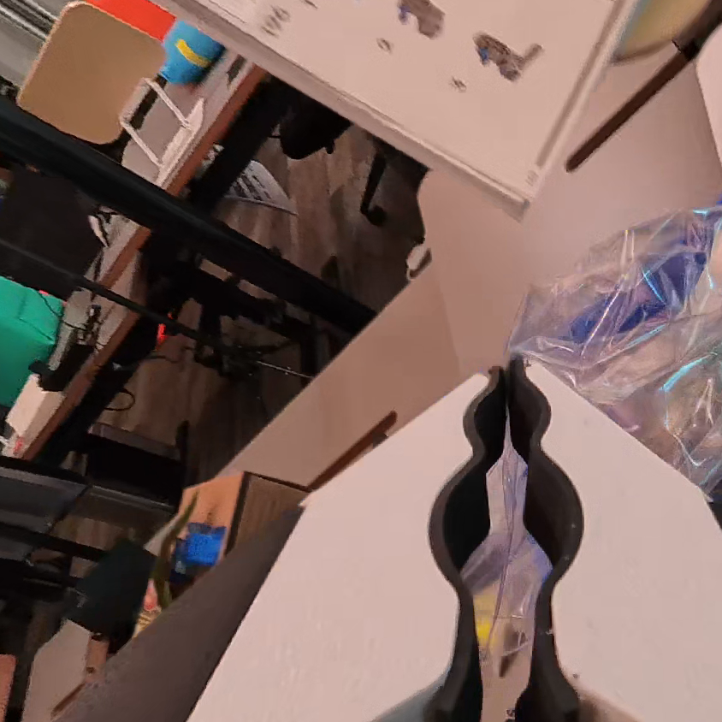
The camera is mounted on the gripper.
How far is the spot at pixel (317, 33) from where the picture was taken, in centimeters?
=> ~31.0 cm
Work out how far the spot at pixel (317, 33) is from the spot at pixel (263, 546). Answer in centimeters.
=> ~26.8 cm
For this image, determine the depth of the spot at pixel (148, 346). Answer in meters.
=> ~2.459 m
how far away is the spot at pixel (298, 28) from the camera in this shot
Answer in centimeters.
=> ~31.1 cm
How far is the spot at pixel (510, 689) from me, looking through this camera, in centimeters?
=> ~37.5 cm
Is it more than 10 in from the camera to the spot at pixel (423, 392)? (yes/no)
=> yes
